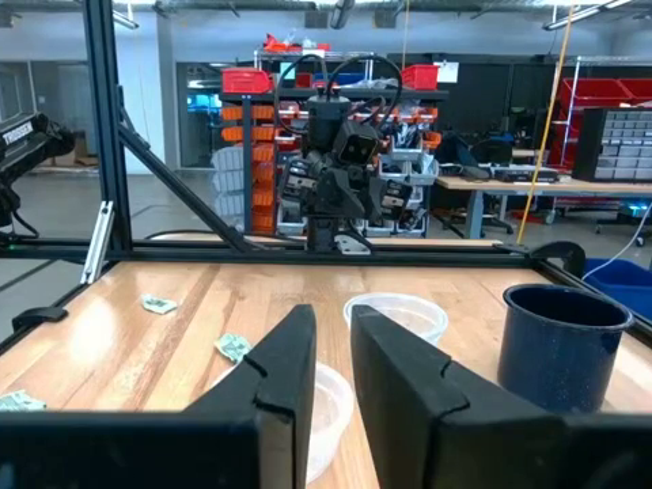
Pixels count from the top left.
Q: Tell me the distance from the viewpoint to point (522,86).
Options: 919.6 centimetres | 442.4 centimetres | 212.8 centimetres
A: 442.4 centimetres
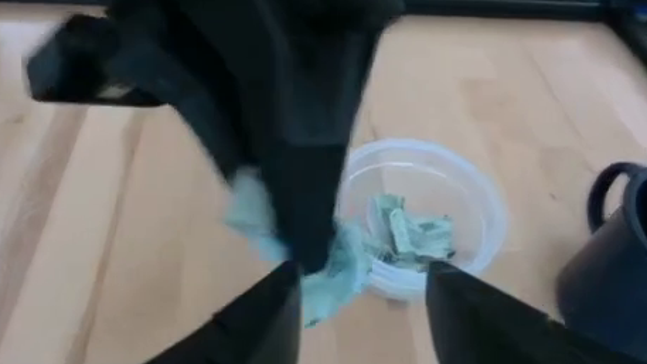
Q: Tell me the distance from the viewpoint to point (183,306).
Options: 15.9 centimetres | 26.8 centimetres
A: 26.8 centimetres
